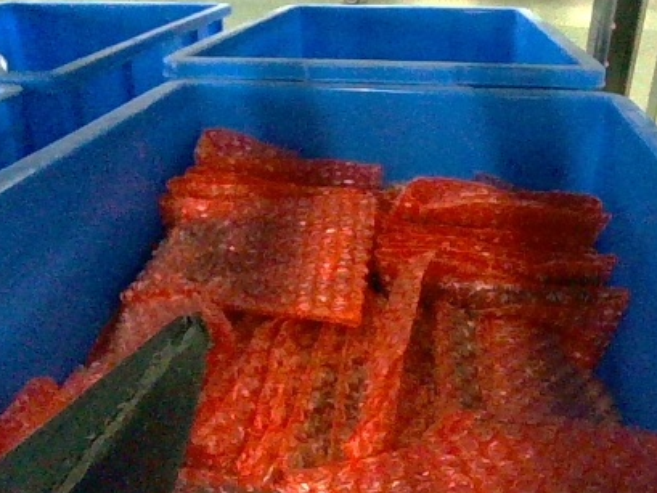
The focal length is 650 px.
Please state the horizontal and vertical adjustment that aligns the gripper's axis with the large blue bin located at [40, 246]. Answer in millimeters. 192 millimeters left, 115 millimeters down.
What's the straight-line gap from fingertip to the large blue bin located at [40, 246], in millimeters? 287 millimeters.
